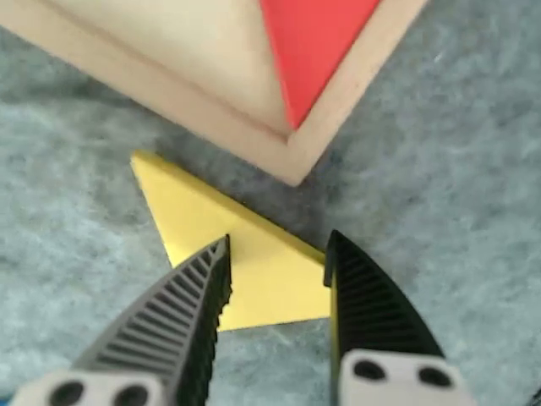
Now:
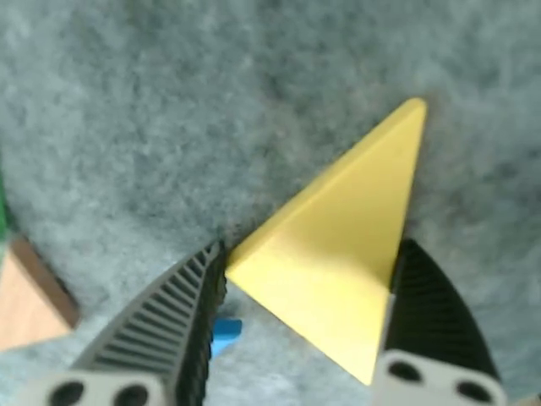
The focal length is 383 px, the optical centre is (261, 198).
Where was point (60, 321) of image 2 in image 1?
out of view
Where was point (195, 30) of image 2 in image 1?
out of view
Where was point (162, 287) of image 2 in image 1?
on the gripper
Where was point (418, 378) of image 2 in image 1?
on the gripper
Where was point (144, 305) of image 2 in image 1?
on the gripper
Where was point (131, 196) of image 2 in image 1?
out of view
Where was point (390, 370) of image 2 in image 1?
on the gripper
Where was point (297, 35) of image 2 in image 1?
out of view
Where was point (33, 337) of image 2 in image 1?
out of view
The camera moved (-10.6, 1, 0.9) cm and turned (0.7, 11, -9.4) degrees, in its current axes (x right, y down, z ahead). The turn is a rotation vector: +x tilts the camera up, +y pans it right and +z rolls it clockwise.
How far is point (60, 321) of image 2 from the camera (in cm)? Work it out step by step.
Match in image 1: out of view, so can't triangulate
Depth by eye ≈ 11.1 cm
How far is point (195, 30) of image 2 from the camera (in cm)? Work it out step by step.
Match in image 1: out of view, so can't triangulate
Depth by eye ≈ 8.4 cm
